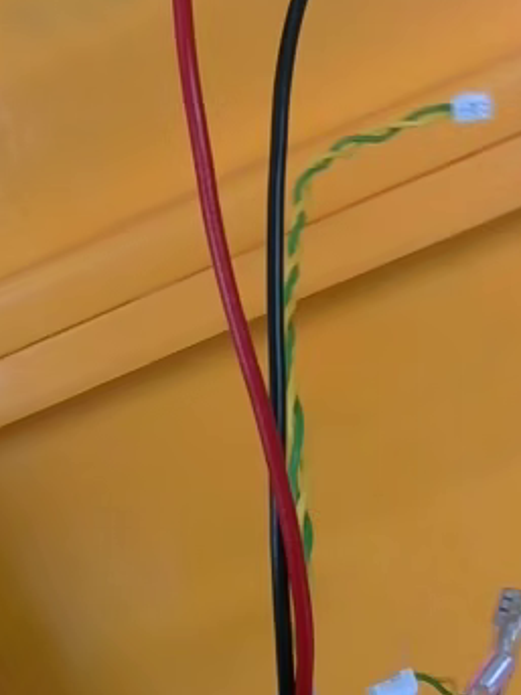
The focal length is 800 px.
**If you measured straight from pixel <515, 450> to pixel <69, 240> with a ruler, what would you get in centimetres?**
15.8 cm.

**Can you tell how far pixel <45, 7> is from the camera in centimetres?**
24.0 cm.

**How far into the scene is pixel <69, 240>, counting from the camera in centimetres?**
25.3 cm.

**Estimate how far from the lens pixel <78, 497> is. Report lengths in centimetres.**
27.1 cm.

**How far from the camera would you say pixel <55, 114> is in centimetres?**
24.6 cm.

**Distance, pixel <469, 254> to pixel <349, 687> in centimetres?**
15.6 cm.

**Based on this photo, what's the distance between pixel <78, 497> and pixel <45, 7> in centimetres?**
15.4 cm.

